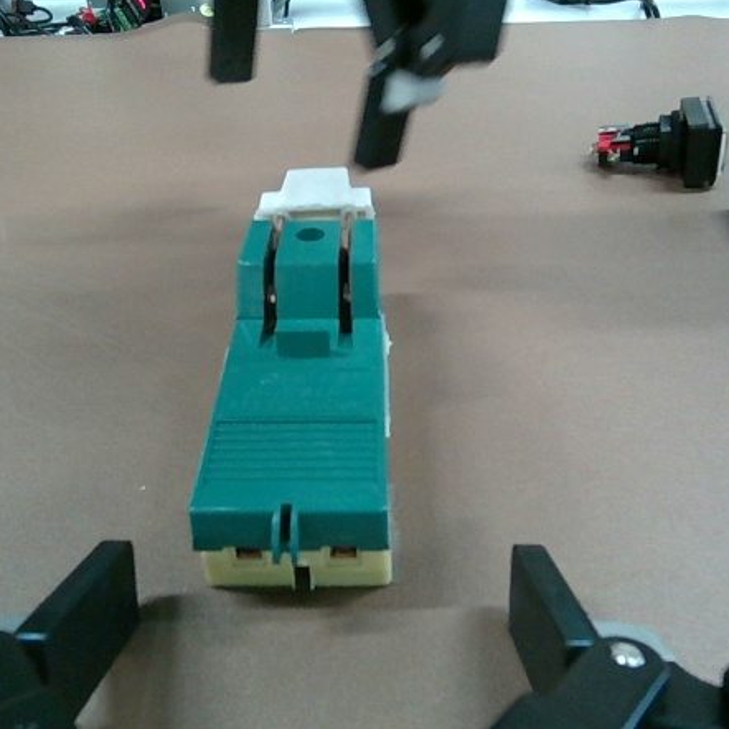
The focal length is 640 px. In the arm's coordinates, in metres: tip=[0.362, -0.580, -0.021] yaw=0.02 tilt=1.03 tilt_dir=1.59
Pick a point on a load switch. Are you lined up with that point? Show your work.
Load switch: at (297, 416)
Going straight down, the gripper lands at: (321, 581)
Error right in the picture ~ -0.005 m
Error up in the picture ~ 0.020 m
Picture right, in the arm's axes = (cos(yaw), sin(yaw)) = (cos(0.02), sin(0.02)) = (1.000, 0.020)
Picture up, in the arm's axes = (-sin(yaw), cos(yaw)) = (-0.020, 1.000)
Move = error right * picture right + error up * picture up = -0.005 * (1.000, 0.020) + 0.020 * (-0.020, 1.000) = (-0.005, 0.020) m
Goal = tip + move = (0.362, -0.580) + (-0.005, 0.020) = (0.357, -0.560) m
Length of the move = sqrt((-0.005)**2 + 0.020**2) = 0.021 m
Lined up (within 0.02 m)? 0.021 >= 0.02, so no
